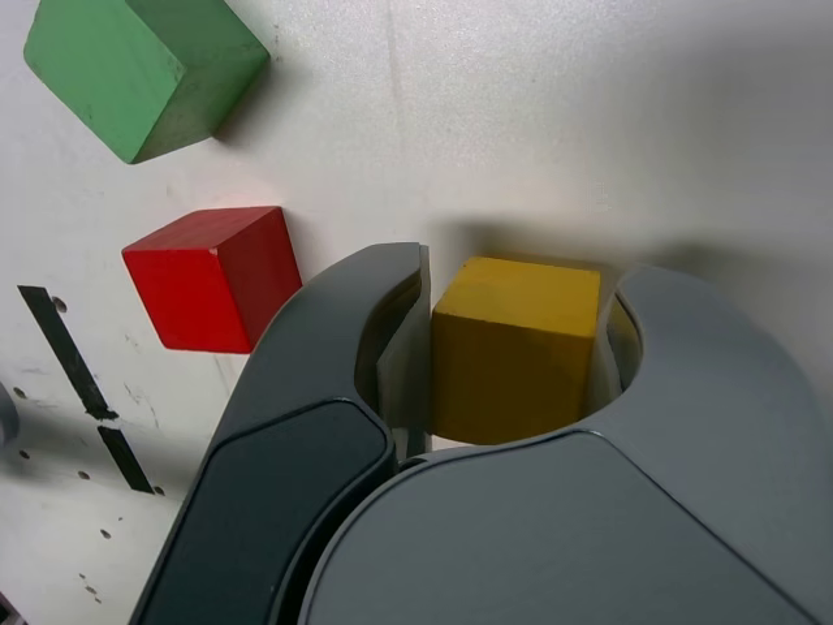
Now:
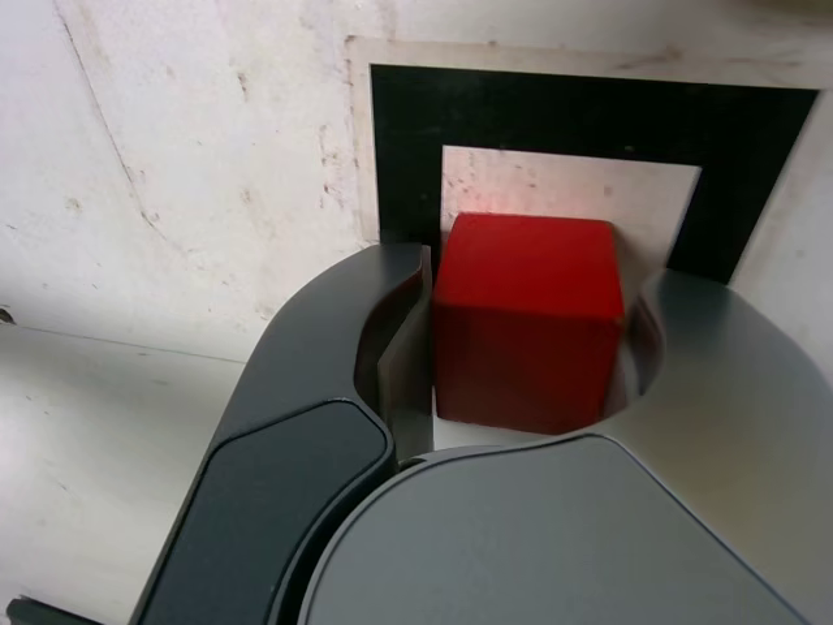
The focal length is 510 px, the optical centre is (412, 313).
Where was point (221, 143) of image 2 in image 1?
hidden
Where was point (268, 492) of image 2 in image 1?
on the gripper
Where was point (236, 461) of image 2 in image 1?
on the gripper
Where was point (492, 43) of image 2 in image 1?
hidden
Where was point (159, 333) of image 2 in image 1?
hidden
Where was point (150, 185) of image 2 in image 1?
hidden
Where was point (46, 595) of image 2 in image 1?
out of view
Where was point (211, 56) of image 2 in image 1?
hidden
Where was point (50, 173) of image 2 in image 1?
[209, 421]
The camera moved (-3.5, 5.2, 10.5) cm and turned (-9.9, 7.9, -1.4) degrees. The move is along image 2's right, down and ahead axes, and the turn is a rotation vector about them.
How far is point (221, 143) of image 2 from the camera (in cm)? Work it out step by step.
Same point in image 1: hidden, so can't triangulate
Depth by eye: about 13.8 cm
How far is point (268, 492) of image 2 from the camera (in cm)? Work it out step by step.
Same point in image 1: it moves with the camera, so can't triangulate
Depth by eye: about 6.5 cm
